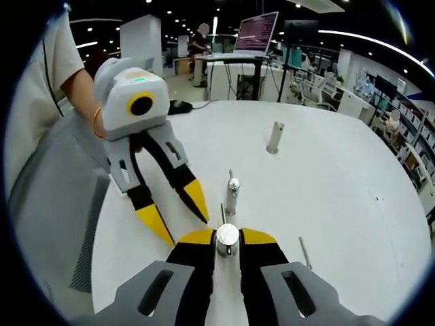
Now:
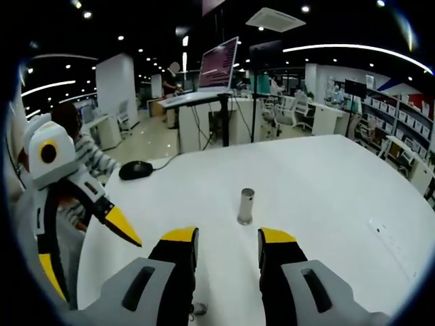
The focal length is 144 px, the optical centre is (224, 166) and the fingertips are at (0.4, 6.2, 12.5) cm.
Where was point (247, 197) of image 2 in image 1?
[278, 126]
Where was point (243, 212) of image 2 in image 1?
[272, 142]
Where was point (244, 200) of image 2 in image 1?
[275, 130]
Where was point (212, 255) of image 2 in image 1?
[243, 180]
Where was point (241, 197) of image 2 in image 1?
[273, 128]
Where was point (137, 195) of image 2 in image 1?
[178, 125]
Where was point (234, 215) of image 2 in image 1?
[263, 147]
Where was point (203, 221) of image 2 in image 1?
[236, 152]
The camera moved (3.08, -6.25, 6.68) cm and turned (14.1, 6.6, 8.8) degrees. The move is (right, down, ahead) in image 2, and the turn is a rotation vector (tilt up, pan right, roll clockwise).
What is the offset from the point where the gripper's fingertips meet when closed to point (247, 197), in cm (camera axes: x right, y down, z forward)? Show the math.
In image 1: (278, 126)
Lens distortion: too large to triangulate
Estimated depth ~ 19.8 cm
Right of the camera = (x - centre x) * depth / focal length = (247 - 224) * 19.8 / 144 = 3.2 cm
Down from the camera = (y - centre y) * depth / focal length = (197 - 166) * 19.8 / 144 = 4.3 cm
Offset = (right, down, depth) - fingertips = (3.2, 4.3, 19.8) - (0.4, 6.2, 12.5) = (2.8, -1.9, 7.3) cm
Would closing now pinch that exact spot? no
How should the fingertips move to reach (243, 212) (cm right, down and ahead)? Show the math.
In image 1: (272, 142)
Lens distortion: too large to triangulate
Estimated depth ~ 21.7 cm
Right of the camera ~ 3.0 cm
Down from the camera ~ 7.4 cm
Offset = (right, down, depth) - fingertips = (3.0, 7.4, 21.7) - (0.4, 6.2, 12.5) = (2.6, 1.2, 9.2) cm
Would closing now pinch that exact spot? no
